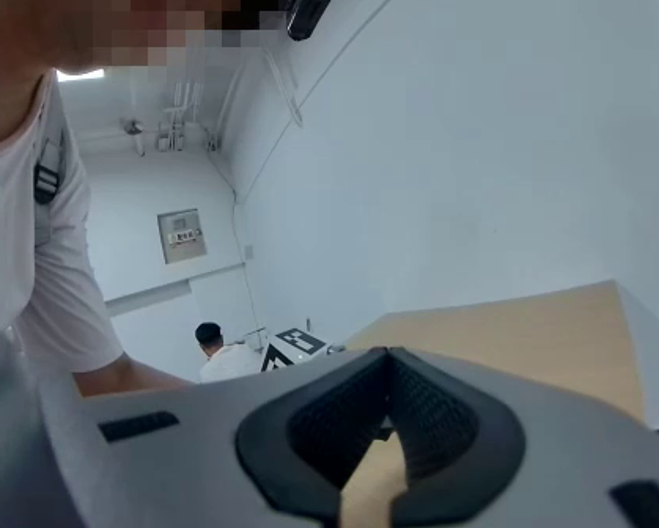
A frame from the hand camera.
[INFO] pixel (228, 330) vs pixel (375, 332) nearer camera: pixel (375, 332)
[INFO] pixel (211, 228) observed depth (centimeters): 264
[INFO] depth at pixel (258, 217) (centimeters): 226
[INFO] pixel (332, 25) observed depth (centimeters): 95
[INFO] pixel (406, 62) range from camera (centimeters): 71
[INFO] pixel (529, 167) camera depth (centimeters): 51
